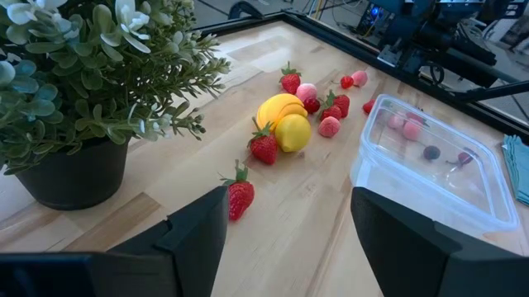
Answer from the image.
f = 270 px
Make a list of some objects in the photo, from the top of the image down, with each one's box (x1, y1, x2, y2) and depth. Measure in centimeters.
yellow lemon: [275, 114, 312, 152], 30.5 cm
pink lychee: [318, 116, 341, 138], 34.3 cm
red strawberry: [248, 117, 278, 165], 28.6 cm
pink lychee: [403, 120, 422, 141], 37.4 cm
dark purple berry: [423, 145, 441, 160], 36.1 cm

